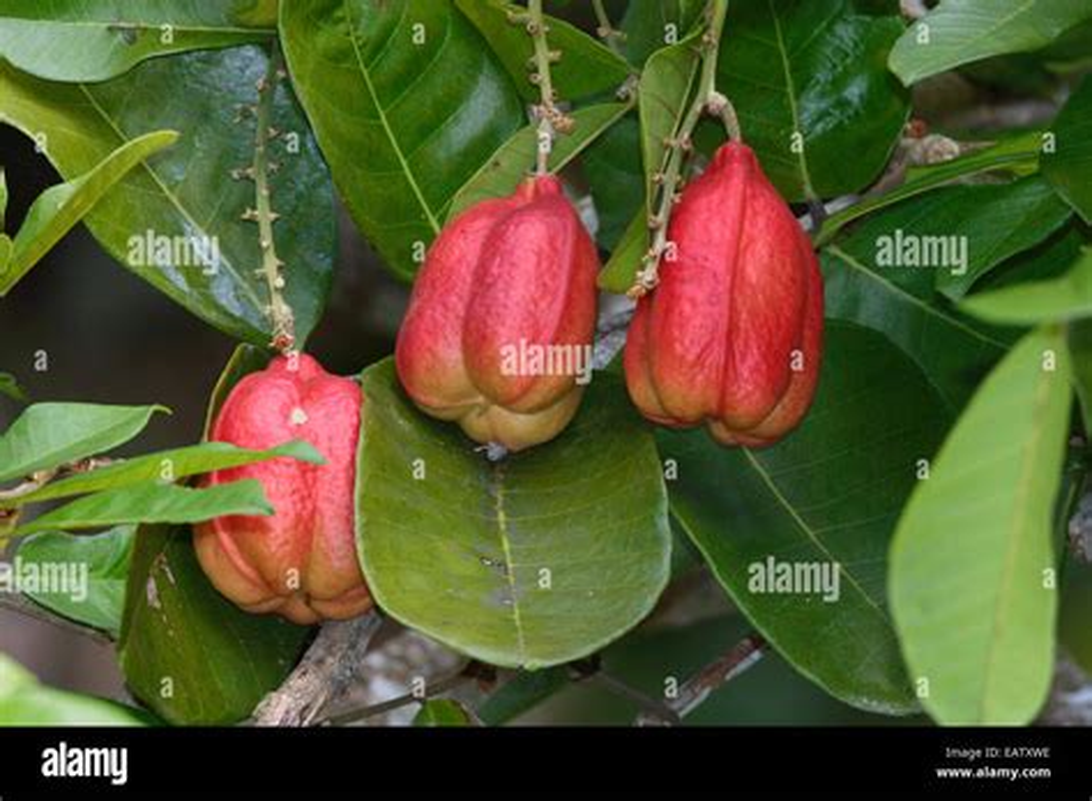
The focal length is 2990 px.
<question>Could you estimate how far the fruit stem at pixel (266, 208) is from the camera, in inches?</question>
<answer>37.4 inches</answer>
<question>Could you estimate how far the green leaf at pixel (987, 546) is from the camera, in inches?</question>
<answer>26.6 inches</answer>
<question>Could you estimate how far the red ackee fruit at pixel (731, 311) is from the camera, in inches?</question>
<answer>34.0 inches</answer>
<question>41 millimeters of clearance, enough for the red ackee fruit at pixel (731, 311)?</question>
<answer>no</answer>
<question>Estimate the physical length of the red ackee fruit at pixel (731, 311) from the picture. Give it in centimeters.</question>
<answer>8.6 centimeters</answer>
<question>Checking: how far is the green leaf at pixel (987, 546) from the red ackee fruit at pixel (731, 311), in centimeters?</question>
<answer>20.3 centimeters</answer>
